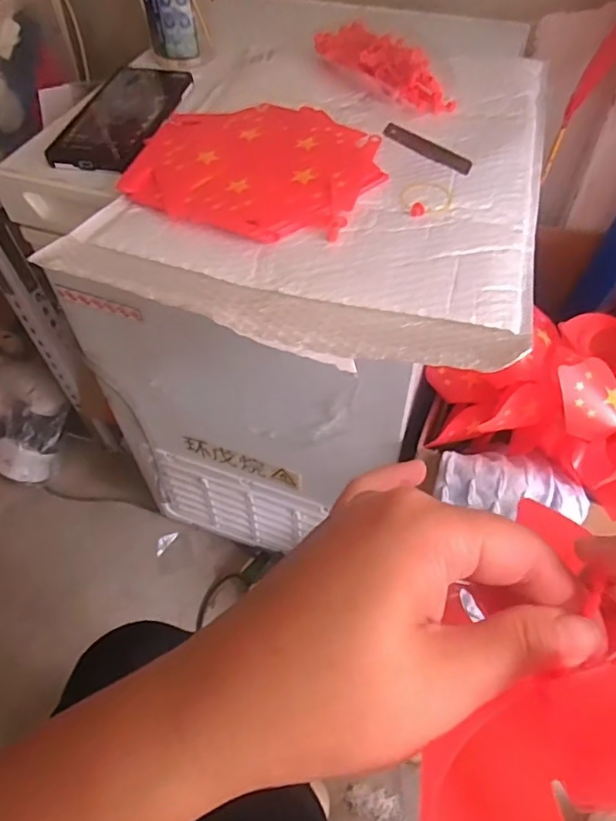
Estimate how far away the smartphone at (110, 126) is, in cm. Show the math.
Edges: (49, 165), (192, 76)
Physical size parallel to the image plane ~ 15.1 cm
Size in the image = sqrt((192 - 49)**2 + (165 - 76)**2) = 168 px
Focal length ~ 570 px
Depth = focal length * physical size / size in the image = 570 * 15.1 / 168 = 51.2 cm
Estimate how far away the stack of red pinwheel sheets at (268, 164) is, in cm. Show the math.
Edges: (133, 161), (386, 179)
Physical size parallel to the image plane ~ 20.1 cm
Size in the image = sqrt((386 - 133)**2 + (179 - 161)**2) = 254 px
Depth = focal length * physical size / size in the image = 570 * 20.1 / 254 = 45.1 cm
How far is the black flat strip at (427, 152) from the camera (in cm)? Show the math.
Edges: (384, 128), (470, 170)
Physical size parallel to the image plane ~ 7.9 cm
Size in the image = sqrt((470 - 384)**2 + (170 - 128)**2) = 96 px
Depth = focal length * physical size / size in the image = 570 * 7.9 / 96 = 46.9 cm
